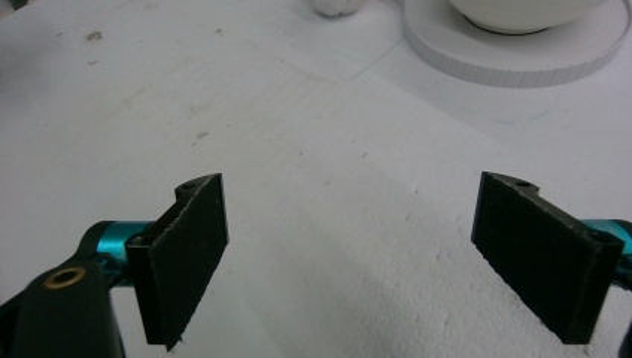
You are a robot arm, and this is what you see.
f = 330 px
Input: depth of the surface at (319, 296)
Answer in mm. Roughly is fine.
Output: 173 millimeters
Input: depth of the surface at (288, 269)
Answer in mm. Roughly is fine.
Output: 183 millimeters
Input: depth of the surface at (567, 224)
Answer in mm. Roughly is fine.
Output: 70 millimeters
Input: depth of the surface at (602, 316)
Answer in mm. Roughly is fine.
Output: 151 millimeters
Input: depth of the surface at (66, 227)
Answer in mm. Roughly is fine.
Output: 219 millimeters
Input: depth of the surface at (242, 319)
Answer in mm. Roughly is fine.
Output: 171 millimeters
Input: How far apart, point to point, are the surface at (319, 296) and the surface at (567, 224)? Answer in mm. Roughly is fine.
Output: 127 millimeters
